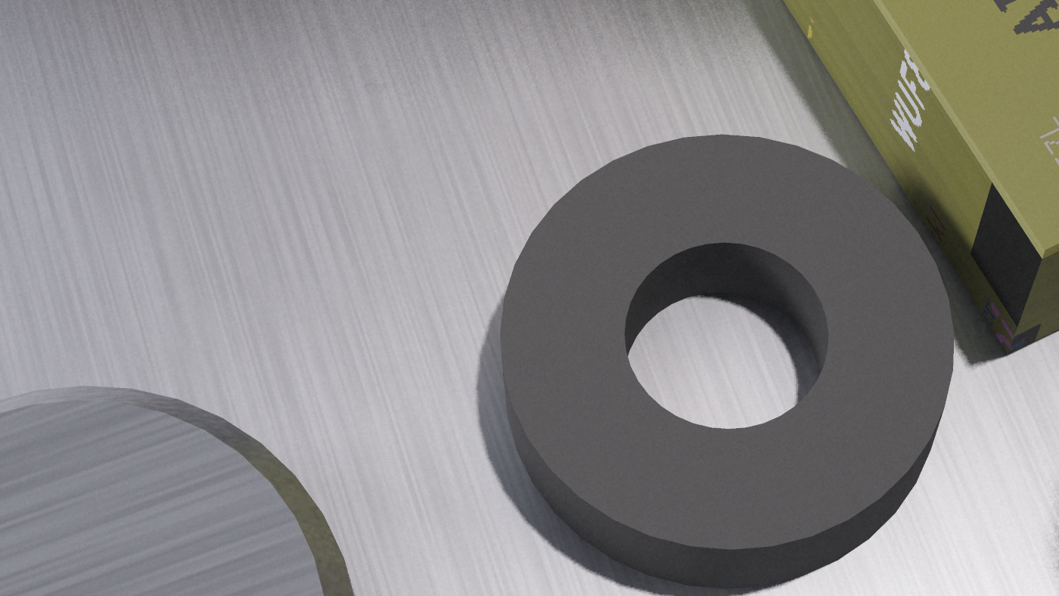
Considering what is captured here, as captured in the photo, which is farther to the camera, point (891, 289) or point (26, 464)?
point (891, 289)

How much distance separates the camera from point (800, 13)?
0.432 m

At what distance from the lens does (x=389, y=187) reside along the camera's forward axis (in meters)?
0.426

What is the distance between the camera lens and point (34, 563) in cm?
36.2

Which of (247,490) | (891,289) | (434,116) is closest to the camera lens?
(247,490)

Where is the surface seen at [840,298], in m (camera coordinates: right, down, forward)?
(0.049, 0.000, 0.393)

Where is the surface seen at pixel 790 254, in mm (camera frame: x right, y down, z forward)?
(42, -7, 397)

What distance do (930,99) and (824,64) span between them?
4.3cm

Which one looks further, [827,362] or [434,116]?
[434,116]

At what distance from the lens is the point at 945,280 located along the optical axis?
41.5 cm

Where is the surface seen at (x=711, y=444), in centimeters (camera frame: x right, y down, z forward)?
(2.8, 2.3, 38.4)

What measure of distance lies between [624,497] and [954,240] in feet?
0.241

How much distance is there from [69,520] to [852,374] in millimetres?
122

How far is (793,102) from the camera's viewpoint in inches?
16.93

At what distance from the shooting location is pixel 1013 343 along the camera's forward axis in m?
0.405

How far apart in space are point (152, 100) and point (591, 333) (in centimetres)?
9.5

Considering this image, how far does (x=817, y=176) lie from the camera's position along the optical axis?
0.403 m

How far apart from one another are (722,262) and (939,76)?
4.7cm

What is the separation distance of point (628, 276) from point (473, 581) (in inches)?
2.14

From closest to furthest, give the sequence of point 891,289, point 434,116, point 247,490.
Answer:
point 247,490 < point 891,289 < point 434,116

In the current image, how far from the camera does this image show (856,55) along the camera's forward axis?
0.414 meters

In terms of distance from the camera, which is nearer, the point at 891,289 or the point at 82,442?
the point at 82,442

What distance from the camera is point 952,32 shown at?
39.1cm
